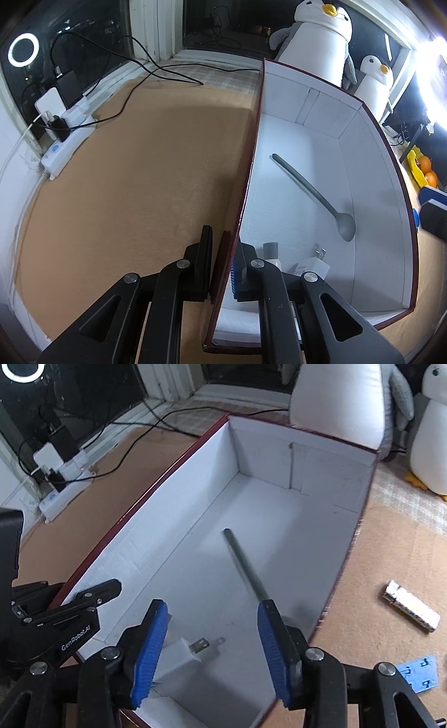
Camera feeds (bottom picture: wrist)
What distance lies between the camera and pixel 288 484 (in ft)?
1.079

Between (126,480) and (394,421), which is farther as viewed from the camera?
(126,480)

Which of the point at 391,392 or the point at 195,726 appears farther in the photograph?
the point at 391,392

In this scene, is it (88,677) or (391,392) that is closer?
(88,677)

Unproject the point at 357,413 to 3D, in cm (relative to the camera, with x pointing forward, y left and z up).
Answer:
(27.4, -18.8, 18.1)

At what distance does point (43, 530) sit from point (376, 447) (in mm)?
592

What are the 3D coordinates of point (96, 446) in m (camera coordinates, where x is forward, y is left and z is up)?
(0.477, 0.285, 0.224)

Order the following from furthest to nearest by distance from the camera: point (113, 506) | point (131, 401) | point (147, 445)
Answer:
point (131, 401) > point (147, 445) > point (113, 506)

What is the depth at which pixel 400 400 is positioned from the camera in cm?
24.5

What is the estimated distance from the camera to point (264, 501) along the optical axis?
12.96 inches

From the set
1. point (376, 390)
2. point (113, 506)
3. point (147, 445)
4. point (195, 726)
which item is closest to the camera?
point (195, 726)

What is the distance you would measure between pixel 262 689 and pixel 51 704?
0.660 ft

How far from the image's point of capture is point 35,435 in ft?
1.121

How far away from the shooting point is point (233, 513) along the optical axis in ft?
1.068

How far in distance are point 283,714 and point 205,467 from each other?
284 millimetres

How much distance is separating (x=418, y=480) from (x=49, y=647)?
19.29 inches

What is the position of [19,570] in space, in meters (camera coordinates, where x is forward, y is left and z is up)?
(0.342, 0.371, -0.047)

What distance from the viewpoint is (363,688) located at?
0.064 metres

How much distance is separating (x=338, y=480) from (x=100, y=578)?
28.6cm

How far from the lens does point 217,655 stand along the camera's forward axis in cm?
23.3

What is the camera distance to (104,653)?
0.073m

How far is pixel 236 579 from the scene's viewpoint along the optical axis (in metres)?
0.275

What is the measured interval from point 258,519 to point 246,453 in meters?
0.095
